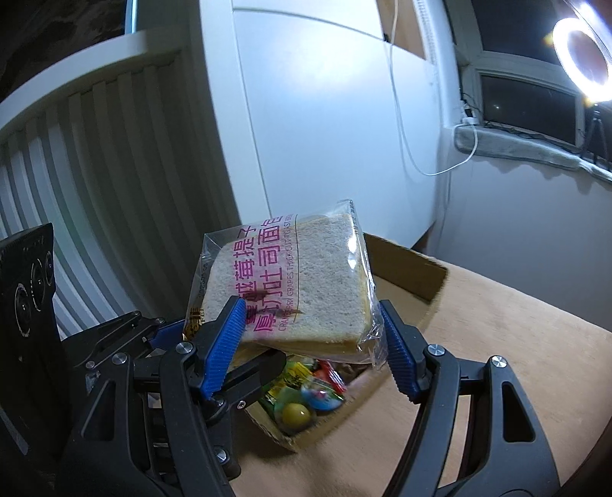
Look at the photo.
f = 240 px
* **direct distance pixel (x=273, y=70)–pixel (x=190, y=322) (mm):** 251
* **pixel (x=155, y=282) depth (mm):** 310
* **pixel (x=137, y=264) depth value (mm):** 284
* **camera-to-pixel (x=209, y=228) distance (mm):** 340
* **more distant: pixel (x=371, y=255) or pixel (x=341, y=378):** pixel (x=371, y=255)
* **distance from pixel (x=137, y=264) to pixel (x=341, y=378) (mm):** 313
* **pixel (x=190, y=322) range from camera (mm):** 123
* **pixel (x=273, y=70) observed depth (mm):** 206
